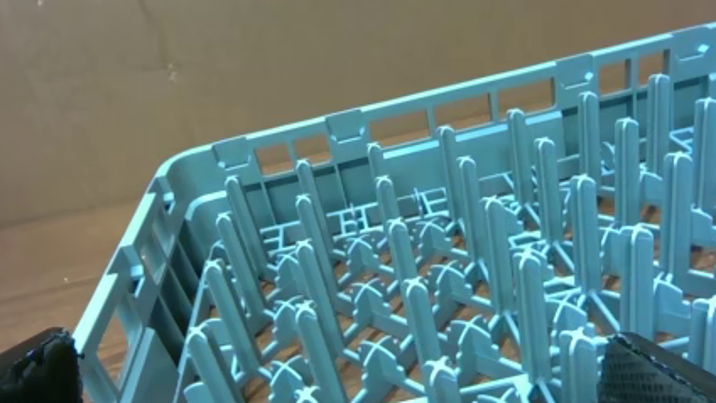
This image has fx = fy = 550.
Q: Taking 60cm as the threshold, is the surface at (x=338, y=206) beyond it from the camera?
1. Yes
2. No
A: 2. No
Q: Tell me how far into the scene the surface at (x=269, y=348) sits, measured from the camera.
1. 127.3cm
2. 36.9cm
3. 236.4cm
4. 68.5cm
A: 2. 36.9cm
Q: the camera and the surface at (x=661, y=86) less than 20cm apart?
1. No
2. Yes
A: 1. No
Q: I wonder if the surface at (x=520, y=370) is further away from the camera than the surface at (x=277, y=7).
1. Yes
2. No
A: 2. No
